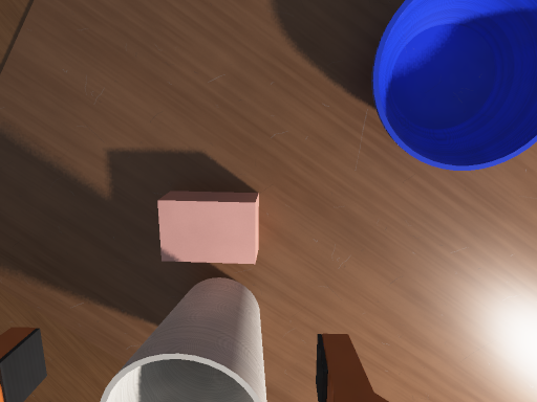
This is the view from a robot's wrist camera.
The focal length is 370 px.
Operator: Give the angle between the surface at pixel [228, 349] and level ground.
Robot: 83°
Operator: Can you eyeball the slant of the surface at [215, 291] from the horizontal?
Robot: 83°
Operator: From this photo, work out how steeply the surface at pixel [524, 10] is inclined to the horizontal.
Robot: 69°
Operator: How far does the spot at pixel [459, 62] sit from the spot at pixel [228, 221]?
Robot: 6.8 inches
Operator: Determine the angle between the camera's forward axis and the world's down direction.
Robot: 15°
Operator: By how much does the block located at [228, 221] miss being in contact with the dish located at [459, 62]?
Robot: 3.5 inches
